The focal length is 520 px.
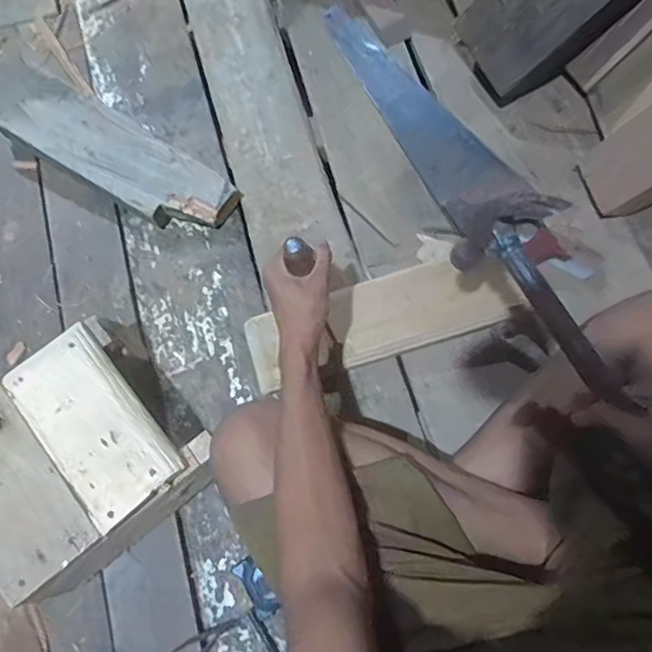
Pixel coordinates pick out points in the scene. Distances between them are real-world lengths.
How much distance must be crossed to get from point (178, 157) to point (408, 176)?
337 mm

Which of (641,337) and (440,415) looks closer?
(641,337)

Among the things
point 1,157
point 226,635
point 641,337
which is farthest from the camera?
point 1,157

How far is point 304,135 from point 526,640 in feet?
2.334

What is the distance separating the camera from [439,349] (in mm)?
698

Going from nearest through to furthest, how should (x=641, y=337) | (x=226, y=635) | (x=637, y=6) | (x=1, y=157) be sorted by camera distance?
(x=641, y=337) < (x=226, y=635) < (x=637, y=6) < (x=1, y=157)

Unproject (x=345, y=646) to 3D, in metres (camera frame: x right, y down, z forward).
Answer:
(0.012, 0.202, 0.329)

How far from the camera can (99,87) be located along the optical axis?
854 mm

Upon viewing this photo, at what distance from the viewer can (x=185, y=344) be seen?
72.9cm

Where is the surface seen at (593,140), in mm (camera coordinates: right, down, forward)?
(402, -279, 786)

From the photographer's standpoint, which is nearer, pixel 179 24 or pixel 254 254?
pixel 254 254

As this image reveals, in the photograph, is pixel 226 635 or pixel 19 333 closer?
pixel 226 635

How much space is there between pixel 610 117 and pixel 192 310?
673 mm

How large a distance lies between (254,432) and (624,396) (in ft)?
1.028

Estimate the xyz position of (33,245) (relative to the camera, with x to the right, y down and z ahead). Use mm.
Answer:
(-435, -120, 777)

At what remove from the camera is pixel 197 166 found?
0.747m

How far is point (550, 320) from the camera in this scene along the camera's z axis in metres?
0.422

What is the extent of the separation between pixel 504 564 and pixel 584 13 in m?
0.712

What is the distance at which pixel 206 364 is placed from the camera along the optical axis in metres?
0.721

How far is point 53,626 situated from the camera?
63.0 centimetres

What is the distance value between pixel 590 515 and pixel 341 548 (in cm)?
27.7

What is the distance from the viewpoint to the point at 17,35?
884mm

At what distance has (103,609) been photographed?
63.1 cm
